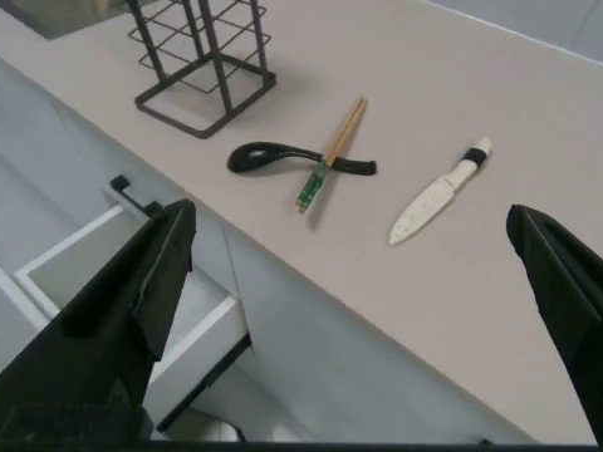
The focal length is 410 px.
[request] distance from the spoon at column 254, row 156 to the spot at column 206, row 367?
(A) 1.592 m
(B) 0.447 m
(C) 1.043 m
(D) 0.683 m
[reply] (B)
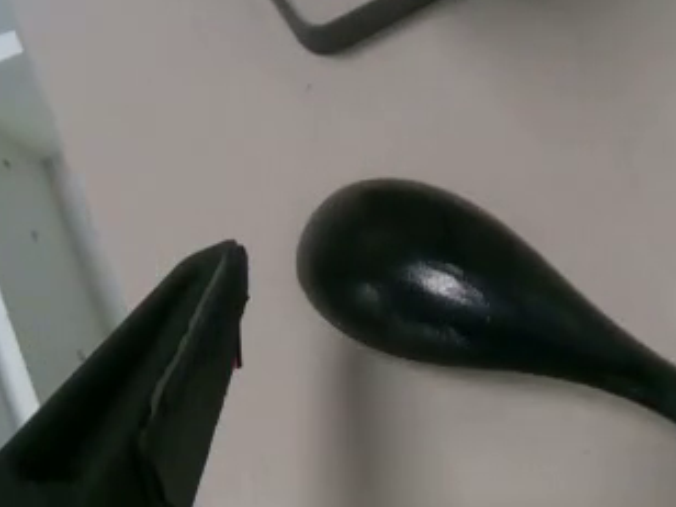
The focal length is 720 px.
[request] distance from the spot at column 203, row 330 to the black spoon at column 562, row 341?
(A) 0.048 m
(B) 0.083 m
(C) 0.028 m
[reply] (B)
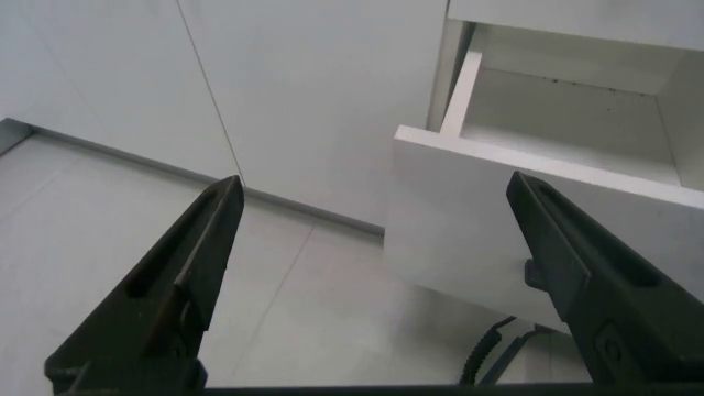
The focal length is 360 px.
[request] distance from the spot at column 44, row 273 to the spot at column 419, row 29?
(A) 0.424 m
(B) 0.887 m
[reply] (B)
